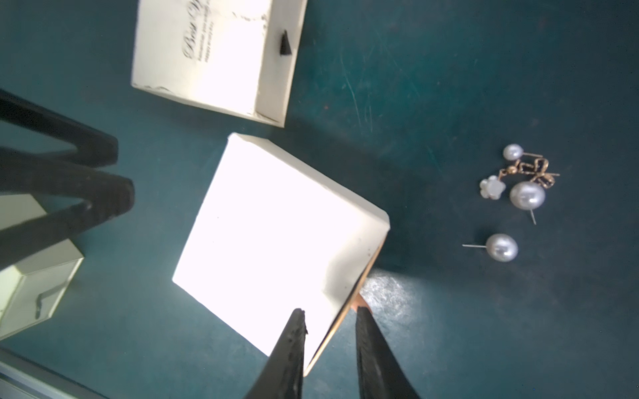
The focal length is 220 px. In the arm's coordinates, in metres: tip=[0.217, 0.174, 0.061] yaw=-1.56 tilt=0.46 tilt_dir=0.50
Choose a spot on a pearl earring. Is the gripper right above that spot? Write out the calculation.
Pearl earring: at (502, 248)
Going straight down, the gripper lands at: (329, 305)
Error right in the image: about 0.087 m
Error up in the image: about 0.024 m
Image right, in the arm's axes = (cos(yaw), sin(yaw)) = (cos(-1.56), sin(-1.56)) = (0.011, -1.000)
Image up, in the arm's axes = (-sin(yaw), cos(yaw)) = (1.000, 0.011)
Move = error right * image right + error up * image up = 0.087 * (0.011, -1.000) + 0.024 * (1.000, 0.011) = (0.025, -0.087) m
Target = tip + move = (0.217, 0.174) + (0.025, -0.087) = (0.242, 0.087) m
Length of the move = sqrt(0.025^2 + (-0.087)^2) = 0.091 m
Lined up (within 0.02 m)? 0.091 >= 0.02, so no
